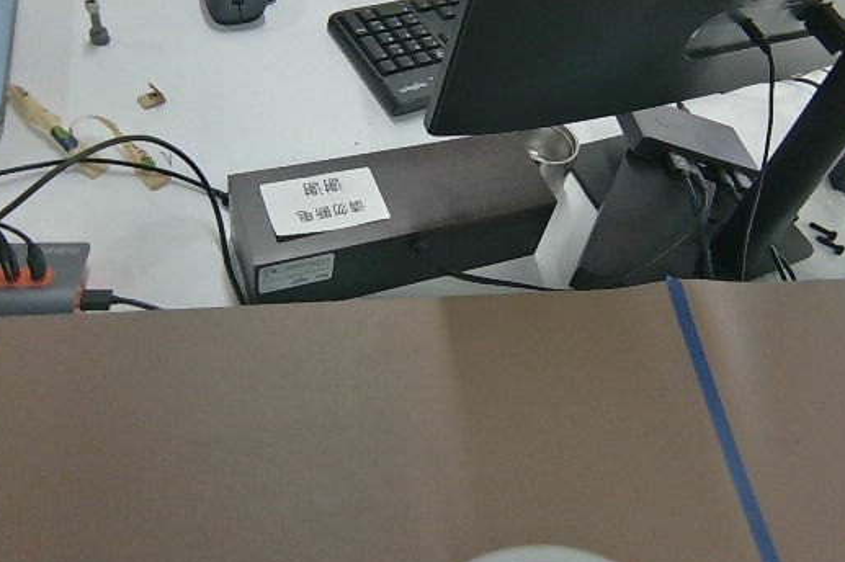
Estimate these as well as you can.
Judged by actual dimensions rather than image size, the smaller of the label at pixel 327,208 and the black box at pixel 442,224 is the label.
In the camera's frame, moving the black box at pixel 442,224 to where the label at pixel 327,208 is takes 3.1 inches to the left, 0.5 inches up and 0.5 inches back.
